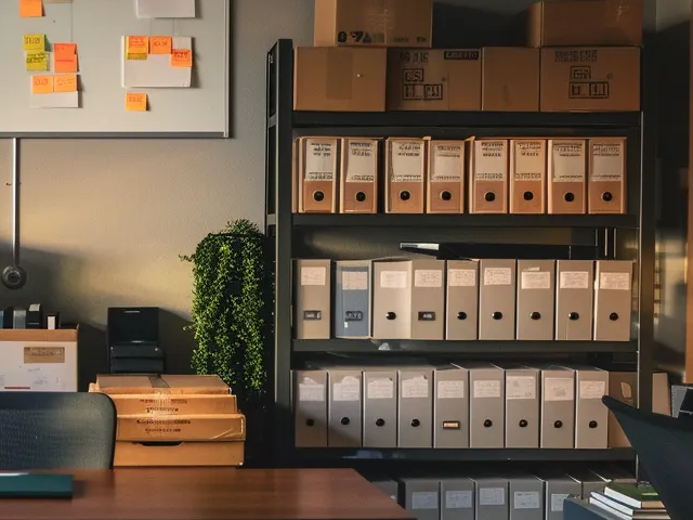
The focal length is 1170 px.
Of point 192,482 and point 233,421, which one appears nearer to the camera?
point 192,482

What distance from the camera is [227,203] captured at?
423cm

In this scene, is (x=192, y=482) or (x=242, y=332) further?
(x=242, y=332)

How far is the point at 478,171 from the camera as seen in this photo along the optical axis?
3.96 metres

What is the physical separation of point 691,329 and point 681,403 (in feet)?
3.04

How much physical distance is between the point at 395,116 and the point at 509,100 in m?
0.36

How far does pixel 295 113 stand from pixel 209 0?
635 millimetres

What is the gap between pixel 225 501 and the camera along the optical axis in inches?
98.1

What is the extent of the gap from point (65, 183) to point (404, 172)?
1.19m

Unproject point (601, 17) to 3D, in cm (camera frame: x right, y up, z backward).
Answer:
(80, 78, -404)

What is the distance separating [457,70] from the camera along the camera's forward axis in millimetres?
3967

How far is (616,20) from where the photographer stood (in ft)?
13.3

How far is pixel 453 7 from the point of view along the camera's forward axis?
438cm

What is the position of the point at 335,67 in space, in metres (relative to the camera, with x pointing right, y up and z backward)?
(-0.04, 0.62, -3.85)

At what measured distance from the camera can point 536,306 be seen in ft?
13.1

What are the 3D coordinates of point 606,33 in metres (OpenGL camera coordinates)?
(0.81, 0.73, -4.04)

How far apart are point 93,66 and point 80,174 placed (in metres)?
0.39

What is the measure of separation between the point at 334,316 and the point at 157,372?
0.62 metres

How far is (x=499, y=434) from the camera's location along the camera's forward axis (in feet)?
13.1

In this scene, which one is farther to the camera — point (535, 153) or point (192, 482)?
point (535, 153)

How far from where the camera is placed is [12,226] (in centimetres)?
407
